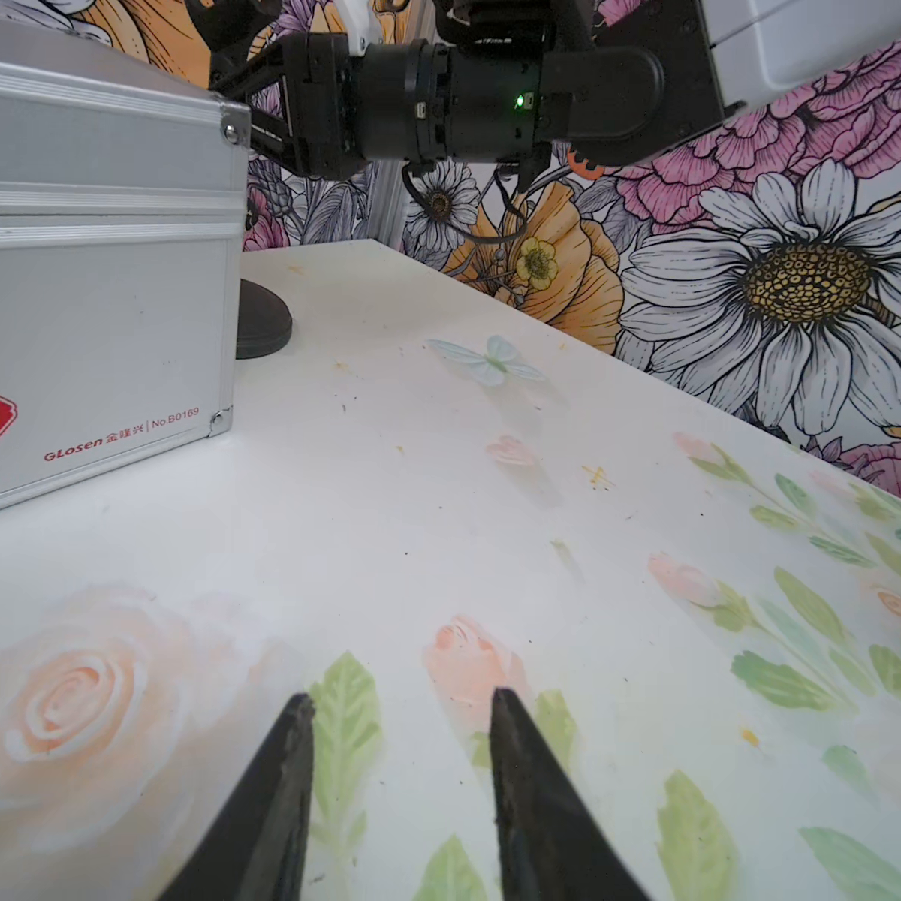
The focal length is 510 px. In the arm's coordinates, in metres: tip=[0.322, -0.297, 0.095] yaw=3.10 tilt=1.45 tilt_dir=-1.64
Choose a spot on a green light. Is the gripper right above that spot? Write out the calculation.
Green light: at (518, 100)
Where the gripper would land: below the picture
Offset right in the picture ≈ 0.035 m
Offset up in the picture ≈ 0.258 m
Picture right, in the arm's axes = (cos(yaw), sin(yaw)) = (cos(3.10), sin(3.10)) = (-0.999, 0.042)
Picture up, in the arm's axes = (-sin(yaw), cos(yaw)) = (-0.042, -0.999)
Move = offset right · picture right + offset up · picture up = 0.035 · (-0.999, 0.042) + 0.258 · (-0.042, -0.999) = (-0.046, -0.256) m
Target = tip + move = (0.322, -0.297) + (-0.046, -0.256) = (0.276, -0.553) m
Distance to move = √((-0.046)² + (-0.256)²) = 0.260 m
Lined up (within 0.02 m)? 0.260 ≥ 0.02, so no
